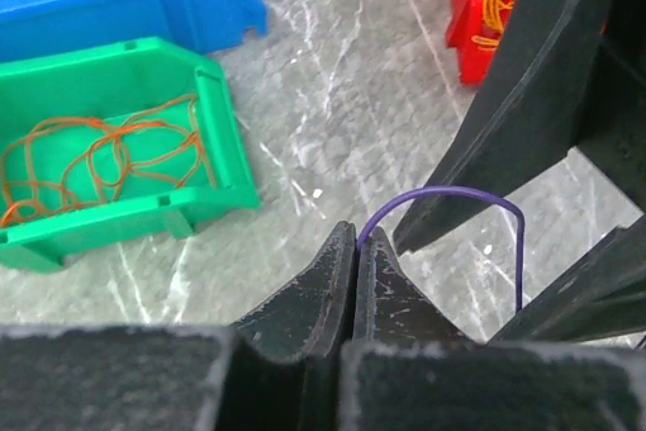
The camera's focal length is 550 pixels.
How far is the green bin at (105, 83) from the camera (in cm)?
35.9
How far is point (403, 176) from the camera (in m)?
0.448
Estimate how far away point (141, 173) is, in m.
0.404
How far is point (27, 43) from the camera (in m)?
0.351
